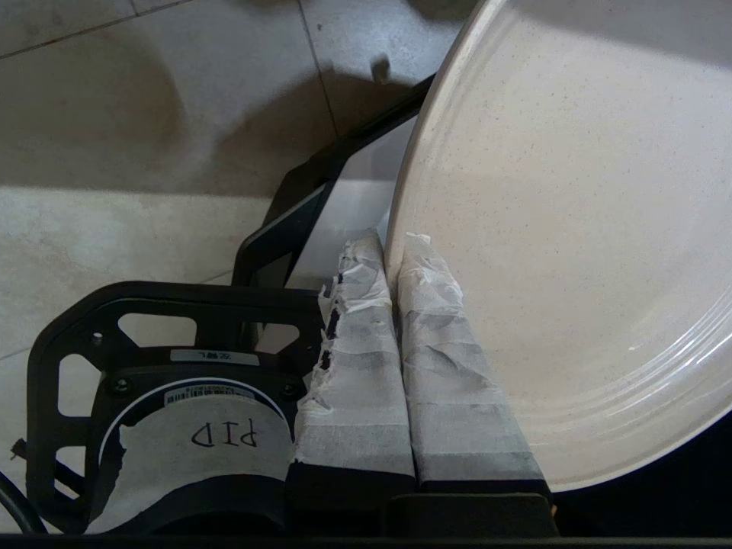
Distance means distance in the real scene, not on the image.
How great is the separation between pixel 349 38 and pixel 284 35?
0.272ft

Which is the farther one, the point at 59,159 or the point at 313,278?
the point at 59,159

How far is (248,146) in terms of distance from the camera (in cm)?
64.3

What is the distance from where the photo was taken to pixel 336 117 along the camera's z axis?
664 mm

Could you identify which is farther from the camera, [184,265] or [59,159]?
[184,265]

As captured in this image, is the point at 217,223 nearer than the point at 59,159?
No

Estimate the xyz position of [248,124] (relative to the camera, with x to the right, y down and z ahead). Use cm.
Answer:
(-15.0, -19.2, 63.3)

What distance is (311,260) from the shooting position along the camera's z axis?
484 mm

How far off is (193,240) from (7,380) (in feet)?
1.08

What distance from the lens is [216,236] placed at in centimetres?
67.9

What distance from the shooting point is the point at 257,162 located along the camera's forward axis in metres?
0.66

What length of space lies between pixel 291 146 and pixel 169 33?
0.19 m

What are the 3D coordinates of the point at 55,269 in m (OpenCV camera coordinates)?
(-0.405, -0.007, 0.630)

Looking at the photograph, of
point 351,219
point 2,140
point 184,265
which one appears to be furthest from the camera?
point 184,265

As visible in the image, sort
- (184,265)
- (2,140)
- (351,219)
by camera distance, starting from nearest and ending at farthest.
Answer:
(351,219) < (2,140) < (184,265)

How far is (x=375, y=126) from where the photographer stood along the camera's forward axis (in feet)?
1.53

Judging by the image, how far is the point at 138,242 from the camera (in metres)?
0.65

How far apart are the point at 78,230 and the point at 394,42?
0.47 metres

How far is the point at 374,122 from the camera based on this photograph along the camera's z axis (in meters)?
0.47

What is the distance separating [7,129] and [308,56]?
0.36 meters

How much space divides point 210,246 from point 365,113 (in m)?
0.28

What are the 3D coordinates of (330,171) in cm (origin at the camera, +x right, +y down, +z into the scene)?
(-3.4, -9.8, 47.1)

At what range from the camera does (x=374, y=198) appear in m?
0.47
